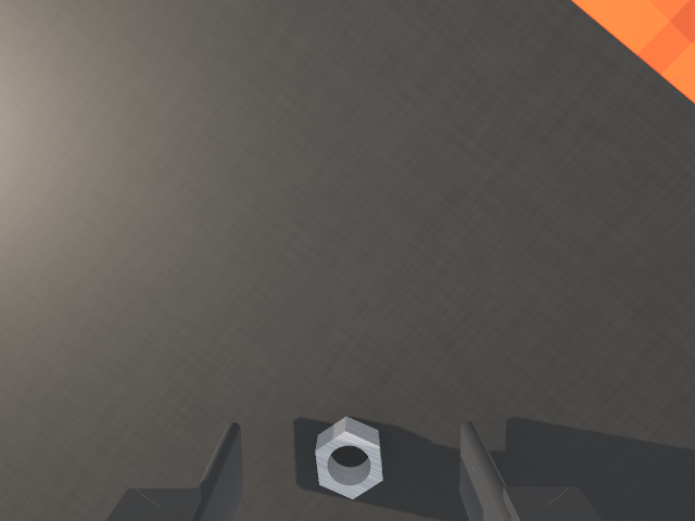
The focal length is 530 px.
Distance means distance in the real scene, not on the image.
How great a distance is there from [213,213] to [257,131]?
2.3cm

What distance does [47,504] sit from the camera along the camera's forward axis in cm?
14.7

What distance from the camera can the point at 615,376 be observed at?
0.445 ft

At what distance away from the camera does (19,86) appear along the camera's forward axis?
129mm

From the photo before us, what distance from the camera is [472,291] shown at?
133mm

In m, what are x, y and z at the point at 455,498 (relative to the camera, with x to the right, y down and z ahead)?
(0.029, 0.064, 0.143)

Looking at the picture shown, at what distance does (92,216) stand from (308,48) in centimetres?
6.8

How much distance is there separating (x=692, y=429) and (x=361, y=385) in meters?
0.09

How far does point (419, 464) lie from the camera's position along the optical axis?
141 millimetres

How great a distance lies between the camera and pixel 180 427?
0.14 meters

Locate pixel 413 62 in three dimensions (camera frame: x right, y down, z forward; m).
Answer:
(0.015, -0.046, 0.125)

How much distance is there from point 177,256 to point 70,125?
41 millimetres

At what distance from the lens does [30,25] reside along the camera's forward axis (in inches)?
4.97

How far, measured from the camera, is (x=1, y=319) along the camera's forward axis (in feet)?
0.46
